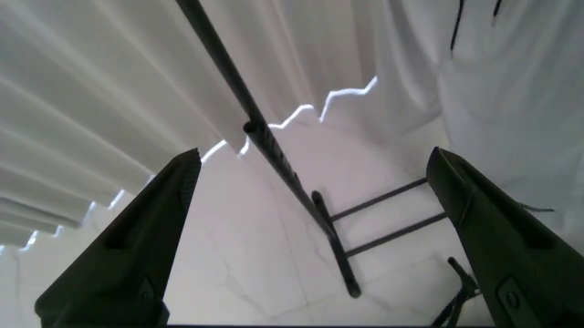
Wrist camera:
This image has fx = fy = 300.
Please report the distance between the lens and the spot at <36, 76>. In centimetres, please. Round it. roughly 87 centimetres
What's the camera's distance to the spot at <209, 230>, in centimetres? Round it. roughly 126 centimetres
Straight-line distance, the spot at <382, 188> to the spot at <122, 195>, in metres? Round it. roughly 1.22 metres
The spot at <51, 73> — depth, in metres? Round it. roughly 0.88 metres
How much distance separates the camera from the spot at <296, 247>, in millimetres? roughly 1120 millimetres
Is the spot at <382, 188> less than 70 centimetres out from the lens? no
